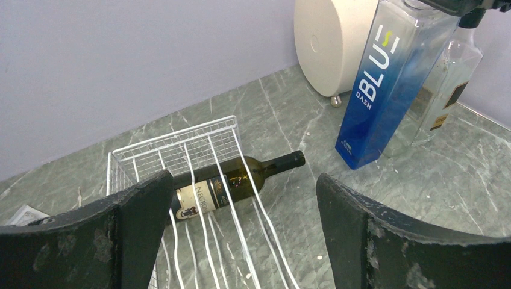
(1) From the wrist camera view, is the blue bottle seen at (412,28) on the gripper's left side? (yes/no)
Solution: No
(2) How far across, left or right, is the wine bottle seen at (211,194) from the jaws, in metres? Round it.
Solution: Left 0.06 metres
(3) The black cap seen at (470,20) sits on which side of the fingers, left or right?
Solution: Right
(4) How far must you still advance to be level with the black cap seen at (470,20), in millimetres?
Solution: Roughly 288 millimetres
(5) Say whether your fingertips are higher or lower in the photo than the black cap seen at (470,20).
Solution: Lower
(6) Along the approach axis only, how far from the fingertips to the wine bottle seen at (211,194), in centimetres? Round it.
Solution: Roughly 12 centimetres
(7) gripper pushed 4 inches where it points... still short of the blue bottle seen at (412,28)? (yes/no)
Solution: Yes
